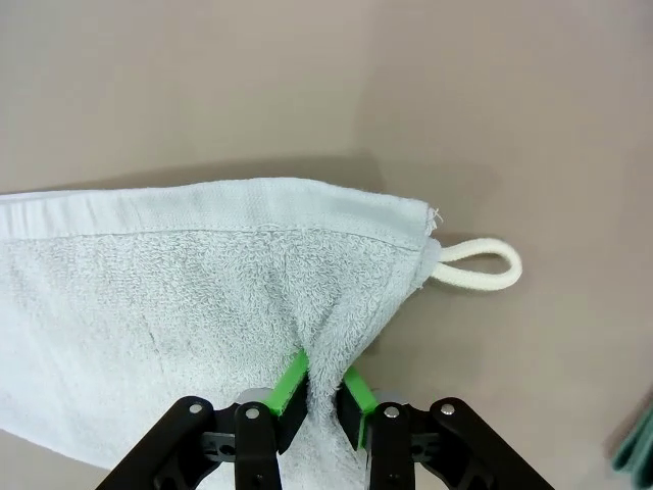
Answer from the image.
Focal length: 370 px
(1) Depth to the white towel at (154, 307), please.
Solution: 0.134 meters
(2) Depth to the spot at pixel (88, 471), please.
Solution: 0.210 meters
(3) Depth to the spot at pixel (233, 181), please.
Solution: 0.124 meters
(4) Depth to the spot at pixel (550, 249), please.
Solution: 0.135 meters
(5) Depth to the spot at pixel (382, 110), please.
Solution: 0.119 meters
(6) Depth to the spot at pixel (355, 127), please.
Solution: 0.121 meters
